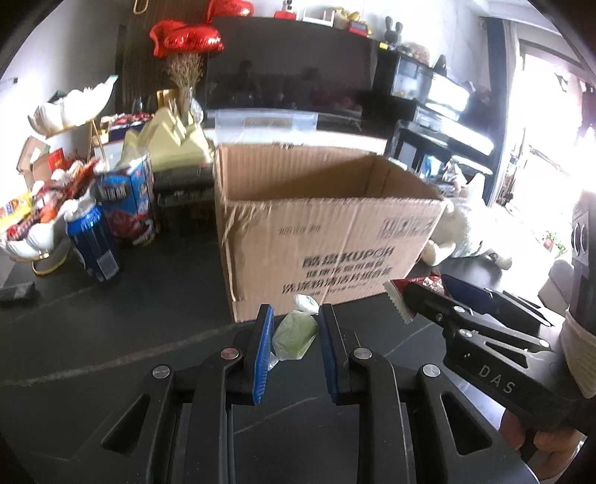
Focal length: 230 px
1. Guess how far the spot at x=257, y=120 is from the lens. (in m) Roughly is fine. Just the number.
0.38
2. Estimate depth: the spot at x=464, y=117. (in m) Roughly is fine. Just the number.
1.44
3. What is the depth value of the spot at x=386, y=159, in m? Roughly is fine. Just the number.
0.30
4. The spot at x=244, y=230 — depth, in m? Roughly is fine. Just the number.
0.16
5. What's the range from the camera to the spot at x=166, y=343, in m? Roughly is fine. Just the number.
0.21
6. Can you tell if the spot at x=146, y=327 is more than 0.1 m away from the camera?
yes
